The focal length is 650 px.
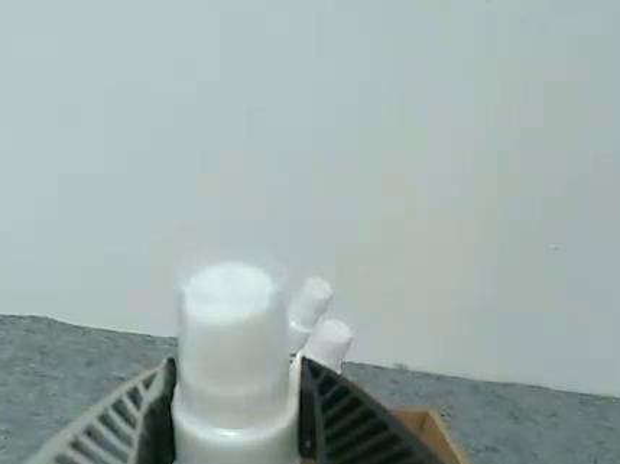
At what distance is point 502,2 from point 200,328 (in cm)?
43.4

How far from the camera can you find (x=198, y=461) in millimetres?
114

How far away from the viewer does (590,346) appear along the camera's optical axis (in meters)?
0.591

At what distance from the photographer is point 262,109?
0.484 metres

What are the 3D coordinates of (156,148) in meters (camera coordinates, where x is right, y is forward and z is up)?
(-0.115, 0.485, 0.063)

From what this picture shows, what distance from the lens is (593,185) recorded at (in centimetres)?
53.9

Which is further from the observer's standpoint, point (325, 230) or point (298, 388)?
point (325, 230)

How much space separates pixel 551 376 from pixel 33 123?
1.586 ft

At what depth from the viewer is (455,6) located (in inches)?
18.59

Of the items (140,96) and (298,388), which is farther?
(140,96)

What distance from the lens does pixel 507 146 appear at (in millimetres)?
515

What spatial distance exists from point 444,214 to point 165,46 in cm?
24.7

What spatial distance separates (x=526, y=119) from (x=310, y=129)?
0.535 ft

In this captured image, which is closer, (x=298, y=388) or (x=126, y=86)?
(x=298, y=388)

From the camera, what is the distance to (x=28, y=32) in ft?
1.459

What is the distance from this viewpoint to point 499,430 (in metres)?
0.441

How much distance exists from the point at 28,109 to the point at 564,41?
38.8 cm

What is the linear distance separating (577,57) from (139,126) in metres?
0.323

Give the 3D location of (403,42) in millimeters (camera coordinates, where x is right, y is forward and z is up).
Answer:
(66, 477, 133)

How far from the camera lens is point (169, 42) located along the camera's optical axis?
458 millimetres

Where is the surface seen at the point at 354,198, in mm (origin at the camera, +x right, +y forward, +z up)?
(35, 516, 26)
